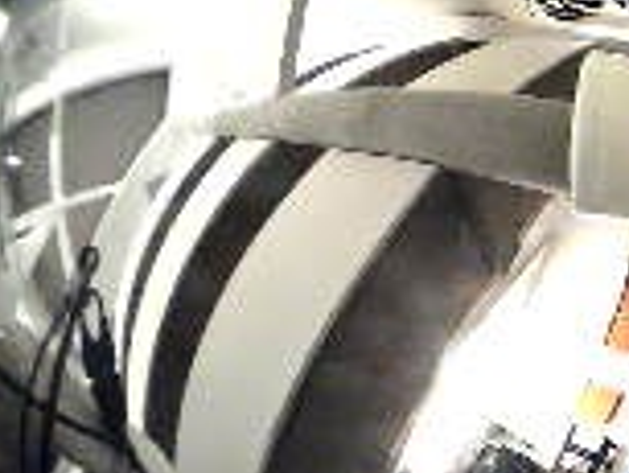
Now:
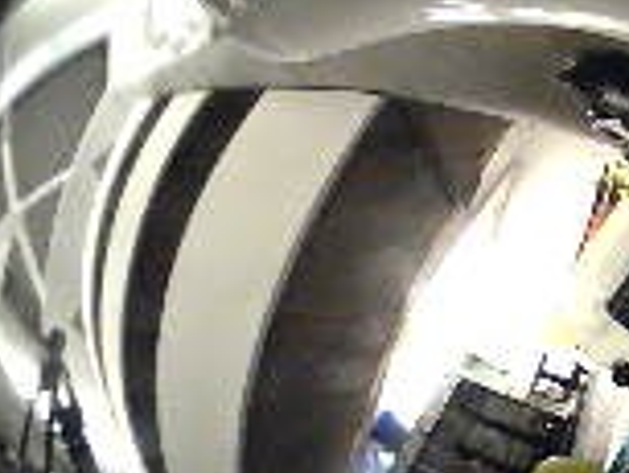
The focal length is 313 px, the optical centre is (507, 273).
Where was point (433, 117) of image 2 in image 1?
[479, 187]
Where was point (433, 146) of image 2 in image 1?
[476, 212]
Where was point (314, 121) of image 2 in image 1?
[373, 182]
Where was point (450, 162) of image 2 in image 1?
[490, 229]
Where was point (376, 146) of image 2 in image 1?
[427, 210]
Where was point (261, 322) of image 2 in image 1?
[303, 359]
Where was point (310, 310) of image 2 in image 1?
[350, 355]
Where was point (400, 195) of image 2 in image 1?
[445, 257]
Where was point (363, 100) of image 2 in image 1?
[419, 168]
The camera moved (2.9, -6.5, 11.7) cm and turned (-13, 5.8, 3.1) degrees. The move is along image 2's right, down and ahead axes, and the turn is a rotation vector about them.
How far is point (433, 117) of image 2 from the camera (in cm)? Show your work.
Same point in image 1: (479, 187)
Lens distortion: too large to triangulate
Depth by eye ~ 216.9 cm
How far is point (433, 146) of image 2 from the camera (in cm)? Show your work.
Same point in image 1: (476, 212)
Lens distortion: too large to triangulate
Depth by eye ~ 231.8 cm
